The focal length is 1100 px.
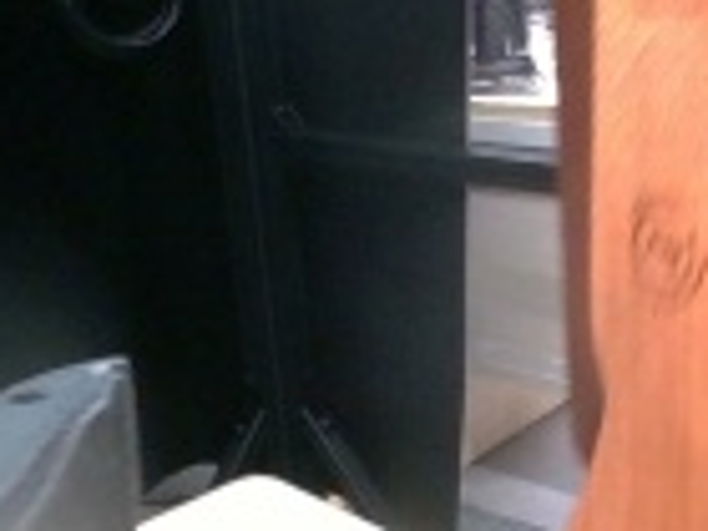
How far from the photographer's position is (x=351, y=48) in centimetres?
155.7

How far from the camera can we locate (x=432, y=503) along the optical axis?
1635 mm

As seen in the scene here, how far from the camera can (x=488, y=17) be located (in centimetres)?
223.8

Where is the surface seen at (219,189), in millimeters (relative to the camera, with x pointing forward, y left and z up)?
(1755, 207, 116)

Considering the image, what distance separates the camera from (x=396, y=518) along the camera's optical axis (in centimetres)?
169.1

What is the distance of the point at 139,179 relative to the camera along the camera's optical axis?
65.84 inches

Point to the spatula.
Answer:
(665,417)

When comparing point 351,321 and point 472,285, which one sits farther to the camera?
point 472,285

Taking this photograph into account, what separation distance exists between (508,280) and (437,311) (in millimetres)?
353

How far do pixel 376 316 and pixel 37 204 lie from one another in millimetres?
500

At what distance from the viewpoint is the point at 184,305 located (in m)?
1.753

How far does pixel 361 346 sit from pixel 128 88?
19.94 inches

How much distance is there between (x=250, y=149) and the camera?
1.639m

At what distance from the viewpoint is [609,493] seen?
0.105 metres

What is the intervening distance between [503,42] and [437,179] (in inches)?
33.56

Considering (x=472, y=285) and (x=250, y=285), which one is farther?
(x=472, y=285)

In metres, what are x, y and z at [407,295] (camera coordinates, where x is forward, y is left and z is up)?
(1.562, -0.078, -0.045)
